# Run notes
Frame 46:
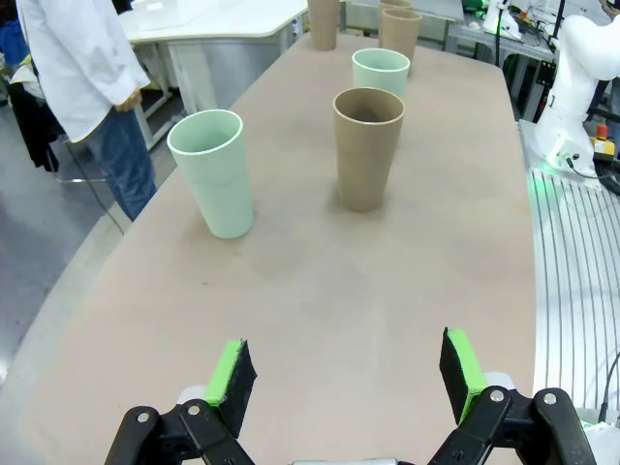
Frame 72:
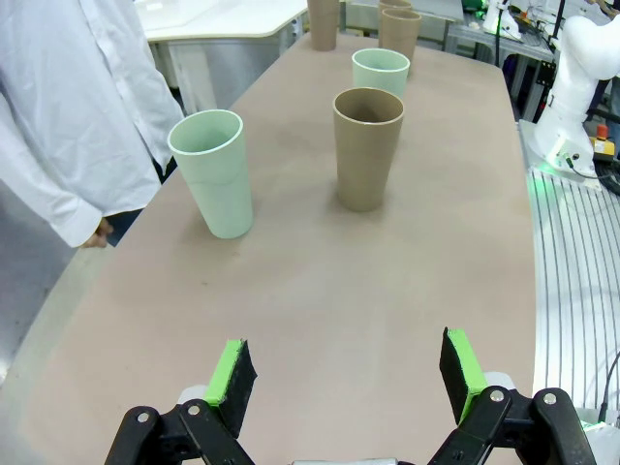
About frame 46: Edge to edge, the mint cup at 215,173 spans seven centimetres.
